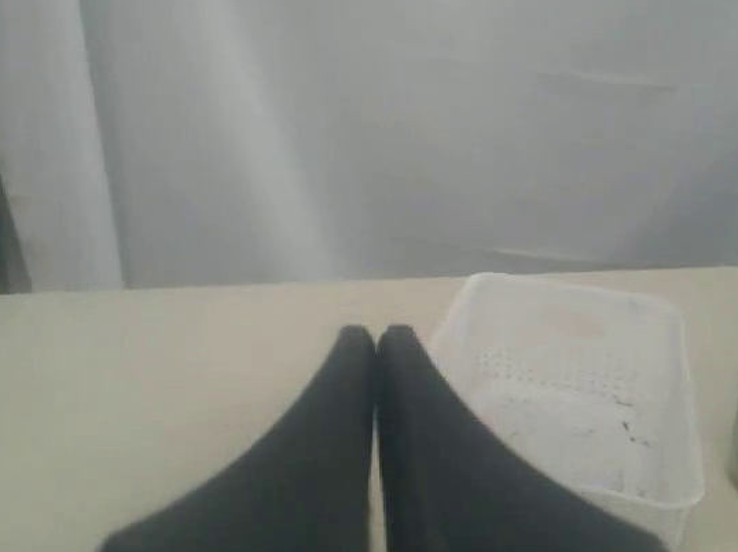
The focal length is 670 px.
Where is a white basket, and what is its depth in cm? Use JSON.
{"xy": [573, 371], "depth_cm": 50.8}
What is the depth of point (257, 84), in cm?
84.0
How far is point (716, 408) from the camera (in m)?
0.50
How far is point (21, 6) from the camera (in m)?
0.70
